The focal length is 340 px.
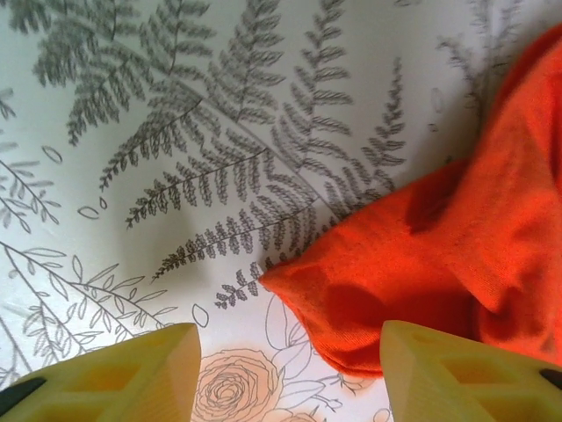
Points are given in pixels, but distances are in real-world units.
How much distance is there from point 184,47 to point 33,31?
1.30 inches

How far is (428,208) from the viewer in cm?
12.4

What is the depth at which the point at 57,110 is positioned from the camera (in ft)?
0.271

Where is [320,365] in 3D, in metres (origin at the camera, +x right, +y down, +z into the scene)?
(0.014, 0.061, 0.136)

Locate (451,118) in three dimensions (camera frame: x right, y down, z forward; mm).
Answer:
(61, -34, 124)

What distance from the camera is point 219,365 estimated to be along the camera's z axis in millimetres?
119

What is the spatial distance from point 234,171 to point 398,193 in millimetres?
60

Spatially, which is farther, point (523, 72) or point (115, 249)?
point (523, 72)

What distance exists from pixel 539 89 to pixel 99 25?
137 mm

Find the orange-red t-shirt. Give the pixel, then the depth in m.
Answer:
(439, 255), 0.122 m

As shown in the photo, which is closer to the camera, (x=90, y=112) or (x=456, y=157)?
(x=90, y=112)

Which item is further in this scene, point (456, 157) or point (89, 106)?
point (456, 157)

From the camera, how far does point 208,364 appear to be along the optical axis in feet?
0.385

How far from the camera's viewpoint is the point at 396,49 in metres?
0.109

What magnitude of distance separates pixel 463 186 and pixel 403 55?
4.8 cm

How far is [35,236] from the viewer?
8.8 centimetres

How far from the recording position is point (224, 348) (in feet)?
0.387

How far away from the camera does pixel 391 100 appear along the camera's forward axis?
11.4cm
